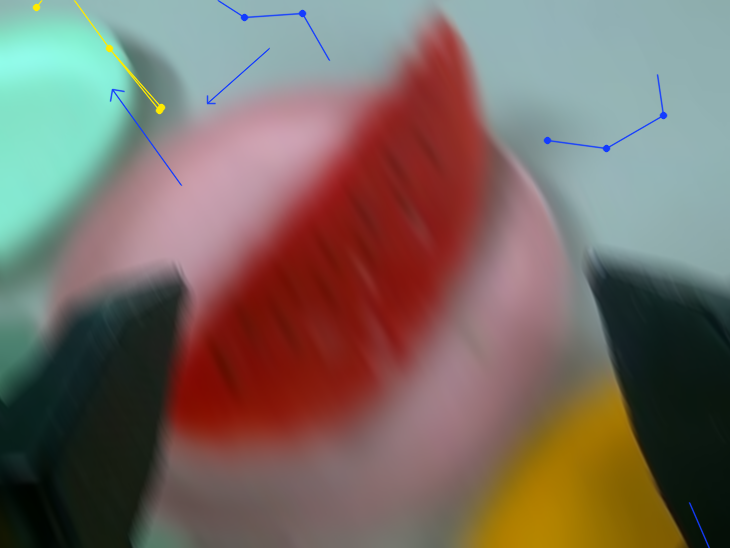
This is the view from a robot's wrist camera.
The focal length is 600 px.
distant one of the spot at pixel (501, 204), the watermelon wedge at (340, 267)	spot at pixel (501, 204)
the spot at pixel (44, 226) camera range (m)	0.292
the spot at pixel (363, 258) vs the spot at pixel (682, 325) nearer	spot at pixel (682, 325)
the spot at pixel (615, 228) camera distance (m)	0.243
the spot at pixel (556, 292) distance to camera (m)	0.225
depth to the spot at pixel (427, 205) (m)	0.208
